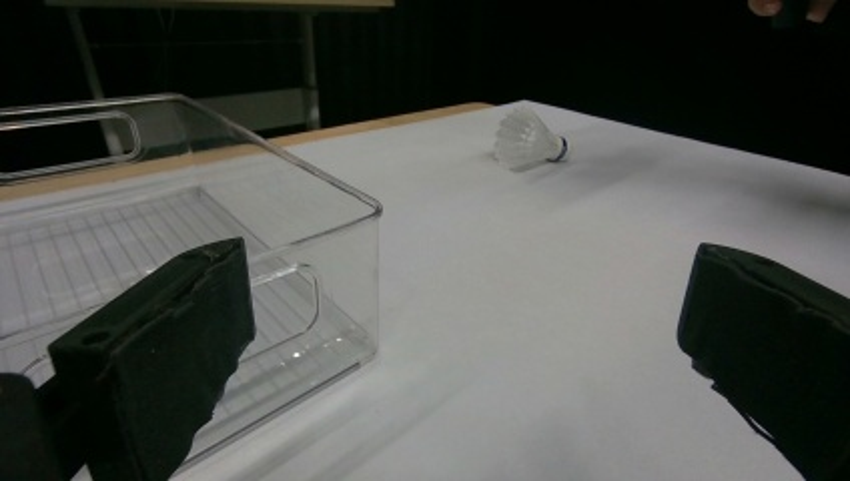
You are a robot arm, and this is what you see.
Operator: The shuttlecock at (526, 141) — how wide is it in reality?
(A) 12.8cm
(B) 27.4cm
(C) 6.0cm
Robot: C
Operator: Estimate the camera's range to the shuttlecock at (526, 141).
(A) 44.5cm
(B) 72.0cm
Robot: A
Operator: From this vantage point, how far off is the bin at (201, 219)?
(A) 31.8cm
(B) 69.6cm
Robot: A
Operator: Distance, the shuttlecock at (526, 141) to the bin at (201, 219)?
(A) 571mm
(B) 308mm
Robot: B
